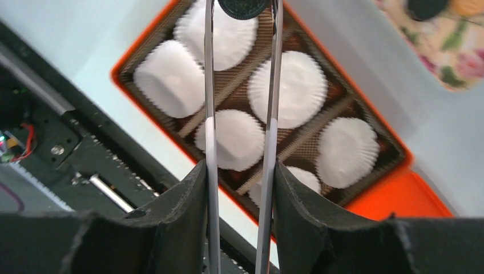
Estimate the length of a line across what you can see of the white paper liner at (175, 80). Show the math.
Physical size ≈ 7.6 cm
Edges: (151, 101), (196, 62)
Size in the image = √((196 − 151)² + (101 − 62)²) = 60 px
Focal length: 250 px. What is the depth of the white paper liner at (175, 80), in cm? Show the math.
Distance = focal length × physical size ÷ size in the image = 250 × 7.6 ÷ 60 = 31.7 cm
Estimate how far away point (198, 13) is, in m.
0.294
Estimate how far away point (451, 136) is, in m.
0.332
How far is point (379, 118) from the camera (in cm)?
27.7
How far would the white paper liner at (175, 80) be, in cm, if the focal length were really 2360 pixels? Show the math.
Distance = focal length × physical size ÷ size in the image = 2360 × 7.6 ÷ 60 = 298.9 cm
